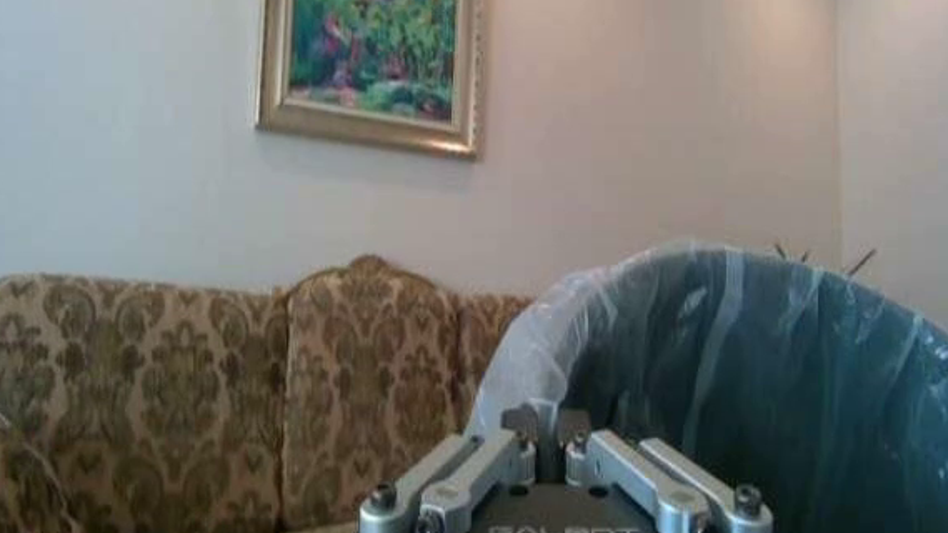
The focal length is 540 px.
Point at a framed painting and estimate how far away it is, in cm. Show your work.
Position in the image: (372, 25)
Endpoints: (264, 15), (485, 28)
Size in the image = sqrt((485 - 264)^2 + (28 - 15)^2) = 221 px
True size ≈ 80.2 cm
Depth = focal length * true size / size in the image = 540 * 80.2 / 221 = 196.0 cm
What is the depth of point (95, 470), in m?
1.30
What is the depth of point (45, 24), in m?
1.61
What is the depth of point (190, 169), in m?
1.74
